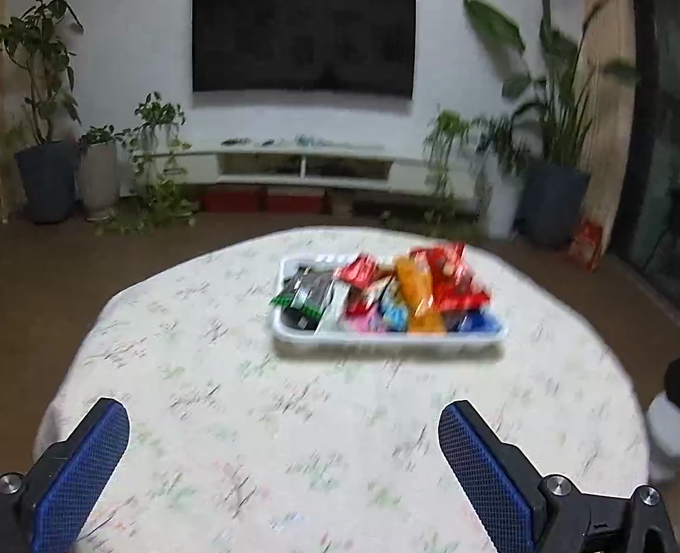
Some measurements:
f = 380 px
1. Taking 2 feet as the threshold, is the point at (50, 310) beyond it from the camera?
yes
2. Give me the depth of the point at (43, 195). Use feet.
The distance from the camera to the point at (43, 195) is 6.4 feet.
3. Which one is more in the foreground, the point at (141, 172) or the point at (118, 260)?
In this photo, of the point at (141, 172) and the point at (118, 260), the one closer to the camera is the point at (118, 260).
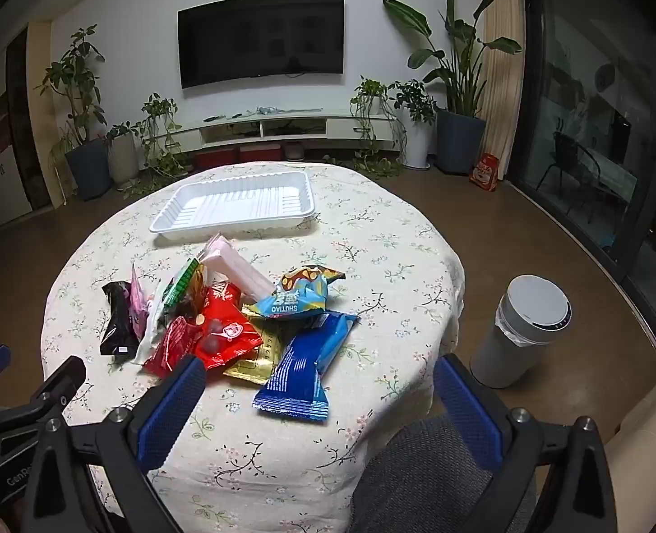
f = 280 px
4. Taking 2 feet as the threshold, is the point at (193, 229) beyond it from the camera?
no
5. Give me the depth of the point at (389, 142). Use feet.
The distance from the camera to the point at (389, 142) is 6.8 feet.
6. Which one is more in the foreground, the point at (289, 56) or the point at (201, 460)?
In this photo, of the point at (289, 56) and the point at (201, 460), the one closer to the camera is the point at (201, 460).
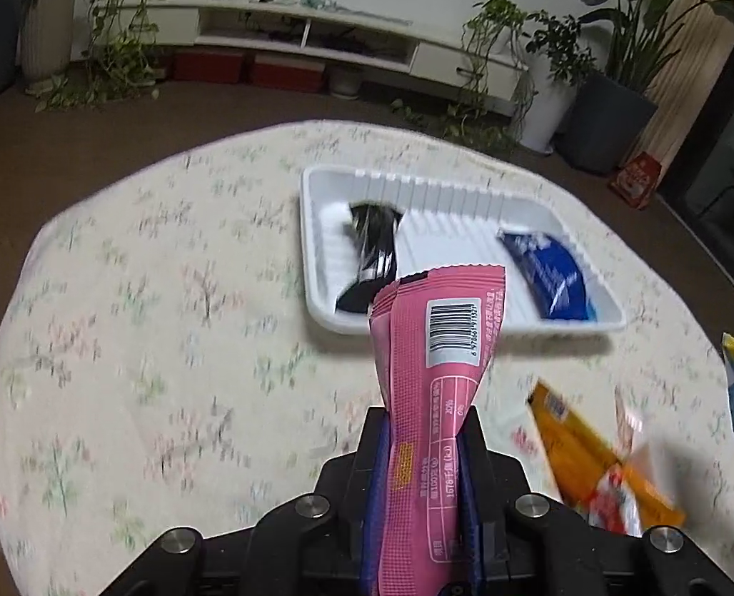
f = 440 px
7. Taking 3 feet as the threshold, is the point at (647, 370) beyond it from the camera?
no
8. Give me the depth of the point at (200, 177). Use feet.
The distance from the camera to the point at (200, 177) is 1.4 feet.
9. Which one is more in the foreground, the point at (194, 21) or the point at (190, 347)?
In this photo, of the point at (194, 21) and the point at (190, 347), the one closer to the camera is the point at (190, 347).
